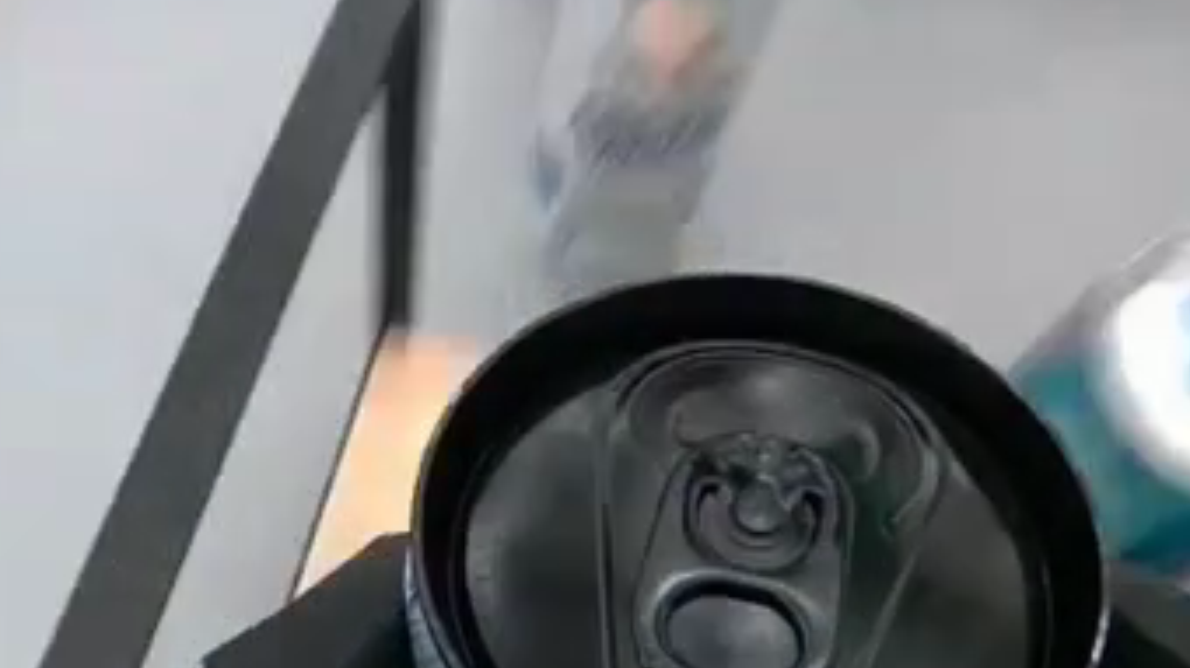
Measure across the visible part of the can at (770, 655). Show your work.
Physical span ≈ 4.9 cm
Endpoints: (418, 655), (1097, 655)
Apparent span = 1097 - 418 = 679 px
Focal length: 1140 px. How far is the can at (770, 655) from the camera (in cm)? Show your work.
Distance = focal length · physical span / apparent span = 1140 · 4.9 / 679 = 8.2 cm
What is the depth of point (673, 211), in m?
0.34
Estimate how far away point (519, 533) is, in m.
0.09
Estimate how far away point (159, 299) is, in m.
0.35
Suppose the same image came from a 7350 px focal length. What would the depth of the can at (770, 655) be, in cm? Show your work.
Distance = focal length · physical span / apparent span = 7350 · 4.9 / 679 = 53.0 cm
